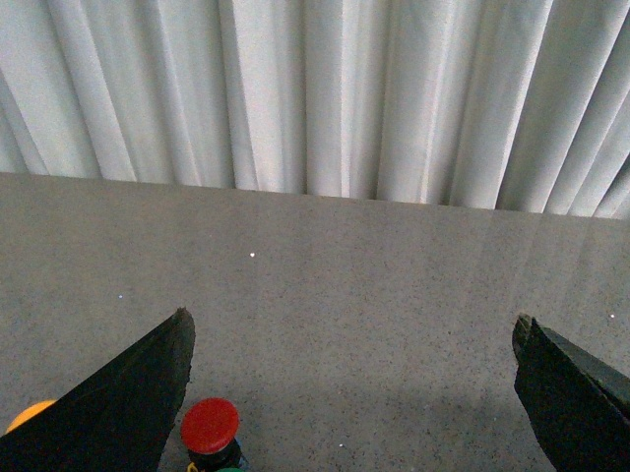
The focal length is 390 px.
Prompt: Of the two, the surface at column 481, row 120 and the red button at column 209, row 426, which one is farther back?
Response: The surface at column 481, row 120.

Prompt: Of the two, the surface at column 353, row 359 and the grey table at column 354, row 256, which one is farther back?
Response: The grey table at column 354, row 256.

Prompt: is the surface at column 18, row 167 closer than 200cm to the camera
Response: Yes.

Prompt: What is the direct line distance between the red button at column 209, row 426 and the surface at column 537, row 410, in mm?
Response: 224mm.

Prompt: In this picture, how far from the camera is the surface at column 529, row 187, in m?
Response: 0.659m.

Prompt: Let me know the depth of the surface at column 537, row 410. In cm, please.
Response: 8.9cm.

